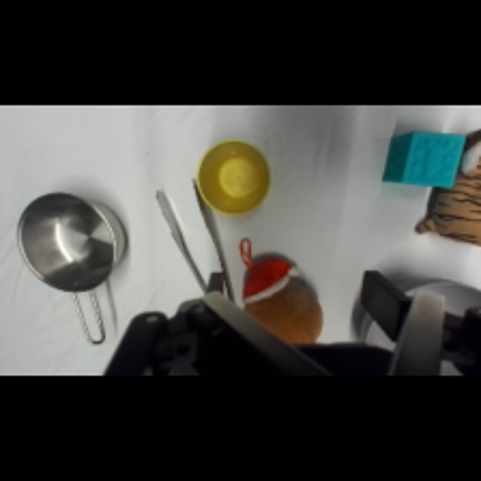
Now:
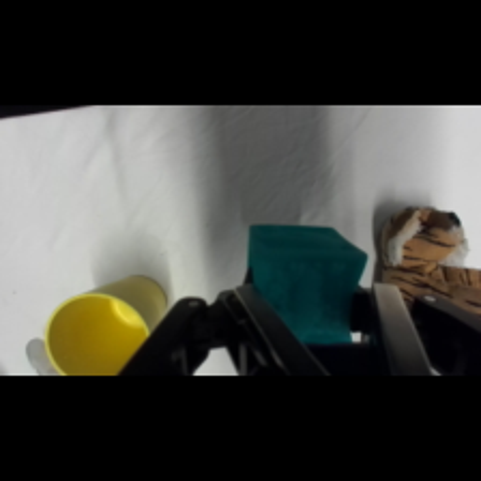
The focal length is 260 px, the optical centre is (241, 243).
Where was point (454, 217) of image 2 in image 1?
out of view
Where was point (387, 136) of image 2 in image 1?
out of view
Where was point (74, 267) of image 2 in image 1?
[195, 142]
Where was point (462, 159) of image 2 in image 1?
out of view
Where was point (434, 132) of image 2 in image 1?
out of view
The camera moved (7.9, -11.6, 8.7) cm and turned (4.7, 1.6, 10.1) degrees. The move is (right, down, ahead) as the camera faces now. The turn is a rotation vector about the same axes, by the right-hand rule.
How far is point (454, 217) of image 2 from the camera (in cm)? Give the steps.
Same point in image 1: out of view, so can't triangulate
Depth ~ 21.5 cm
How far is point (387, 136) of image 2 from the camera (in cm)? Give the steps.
Same point in image 1: out of view, so can't triangulate
Depth ~ 24.4 cm
